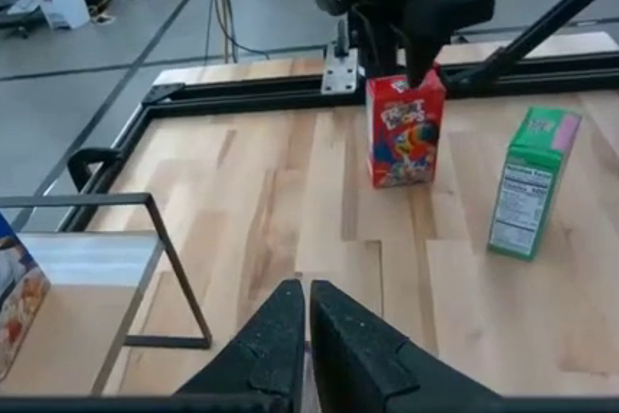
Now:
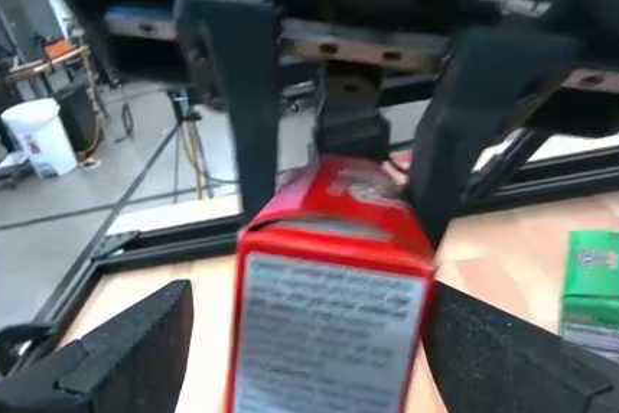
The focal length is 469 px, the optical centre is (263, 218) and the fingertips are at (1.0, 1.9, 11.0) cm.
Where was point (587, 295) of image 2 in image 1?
[523, 145]
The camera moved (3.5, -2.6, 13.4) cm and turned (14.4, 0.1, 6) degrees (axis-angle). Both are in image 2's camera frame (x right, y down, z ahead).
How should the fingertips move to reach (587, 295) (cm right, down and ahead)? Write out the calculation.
In image 1: (523, 145)
Lens distortion: small
With the camera's turn undone = (523, 145) rotated by (-14.4, -0.1, -6) degrees = (515, 237)
Disparity in x = 515 − 587 = -72 px
Pixels from centre = 515 − 263 = 252 px
Depth = (focal length × move right − pixels from centre × move ahead) / disparity = (469 × 3.5 − 252 × 13.4) / (-72) = (1641.5 − 3376.8) / (-72) = -1735.3 / (-72) = 24.1 cm
Right of the camera ≈ 16.8 cm
Down from the camera ≈ 4.0 cm
From the fingertips = (right, down, depth) − fingertips = (16.8, 4.0, 24.1) − (1.0, 1.9, 11.0) = (15.8, 2.1, 13.1) cm
If I closed now, would that point be between the fingertips? no
